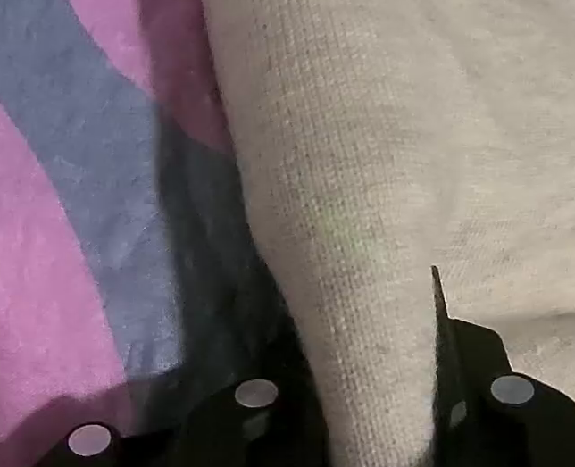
- What's the camera's distance to pixel column 16, row 183? Tell me briefly.
- The camera sees pixel column 16, row 183 at a depth of 85 mm.
- What's the camera's distance to pixel column 90, row 288? Tell me briefly.
- The camera sees pixel column 90, row 288 at a depth of 87 mm.
- What's the camera's distance to pixel column 225, row 29? Tell me briefly.
- The camera sees pixel column 225, row 29 at a depth of 95 mm.
- What's the camera's distance to pixel column 148, row 277? Tell me briefly.
- The camera sees pixel column 148, row 277 at a depth of 92 mm.
- What's the camera's distance to pixel column 247, row 305? Tell me briefly.
- The camera sees pixel column 247, row 305 at a depth of 102 mm.
